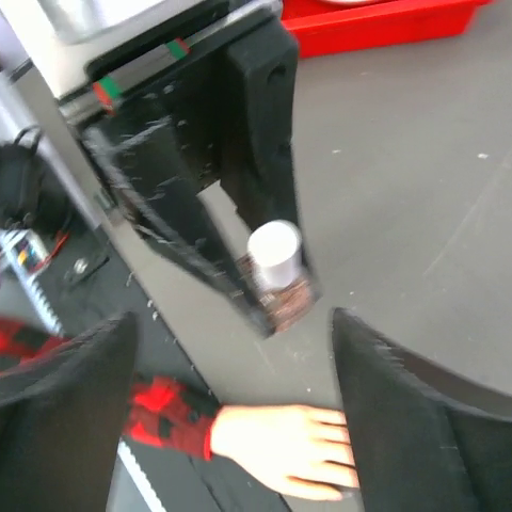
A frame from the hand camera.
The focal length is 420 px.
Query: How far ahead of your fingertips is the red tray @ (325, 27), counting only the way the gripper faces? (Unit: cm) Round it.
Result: 40
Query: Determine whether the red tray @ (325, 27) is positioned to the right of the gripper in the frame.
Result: Yes.
